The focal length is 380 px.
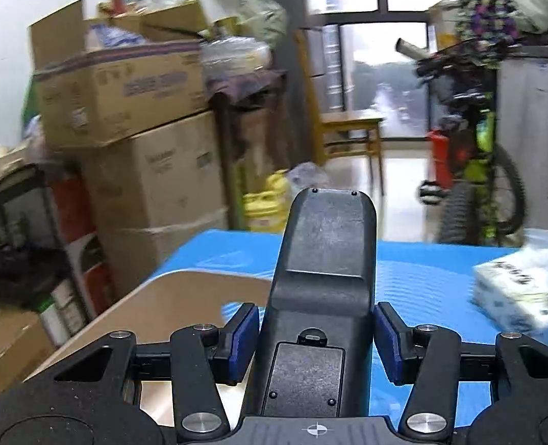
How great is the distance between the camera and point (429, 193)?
3.394ft

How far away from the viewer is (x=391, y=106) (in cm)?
297.9

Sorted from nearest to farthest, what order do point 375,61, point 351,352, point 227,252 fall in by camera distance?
point 351,352, point 227,252, point 375,61

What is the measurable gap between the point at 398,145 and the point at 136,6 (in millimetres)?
2313

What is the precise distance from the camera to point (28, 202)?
1009 mm

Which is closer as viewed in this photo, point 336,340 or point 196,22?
point 336,340

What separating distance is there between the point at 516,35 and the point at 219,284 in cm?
195.0

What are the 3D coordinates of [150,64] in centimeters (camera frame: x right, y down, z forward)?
(-33.7, -41.8, 92.4)

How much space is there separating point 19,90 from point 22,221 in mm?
513

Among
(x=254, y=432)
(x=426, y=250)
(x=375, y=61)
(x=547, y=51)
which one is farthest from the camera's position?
(x=375, y=61)

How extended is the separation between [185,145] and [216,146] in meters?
0.187

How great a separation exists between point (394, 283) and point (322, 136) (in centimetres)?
155.2

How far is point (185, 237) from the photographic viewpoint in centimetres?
113.3

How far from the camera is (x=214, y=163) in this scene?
4.137ft

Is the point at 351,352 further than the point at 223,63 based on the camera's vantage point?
No

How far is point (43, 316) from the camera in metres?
0.957

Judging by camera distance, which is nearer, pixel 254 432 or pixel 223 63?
pixel 254 432

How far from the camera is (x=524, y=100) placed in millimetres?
1251

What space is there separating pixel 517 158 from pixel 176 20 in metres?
1.450

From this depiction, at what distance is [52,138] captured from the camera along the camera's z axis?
0.896 metres

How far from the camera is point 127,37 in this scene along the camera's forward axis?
0.969 meters

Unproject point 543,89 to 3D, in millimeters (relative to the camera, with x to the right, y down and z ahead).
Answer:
(948, -486, 1058)

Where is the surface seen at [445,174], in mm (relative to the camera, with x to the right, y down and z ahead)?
(936, -270, 1936)
